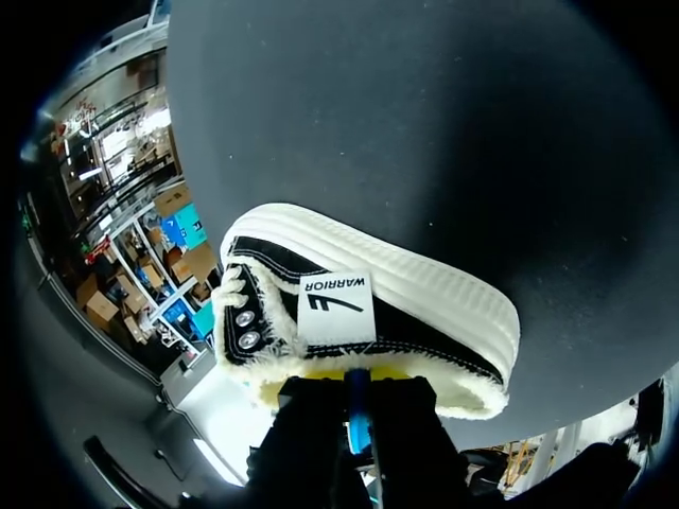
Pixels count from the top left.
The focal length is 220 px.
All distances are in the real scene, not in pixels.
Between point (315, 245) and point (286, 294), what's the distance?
about 3.3 cm
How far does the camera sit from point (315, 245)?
about 12.9 cm
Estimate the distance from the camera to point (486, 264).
about 9.2 cm
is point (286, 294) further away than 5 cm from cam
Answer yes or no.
yes
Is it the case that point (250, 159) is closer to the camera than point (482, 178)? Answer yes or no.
no
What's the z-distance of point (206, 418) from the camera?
about 222.6 cm
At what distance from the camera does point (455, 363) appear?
about 7.9 cm
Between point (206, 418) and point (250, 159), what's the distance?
about 374.7 cm
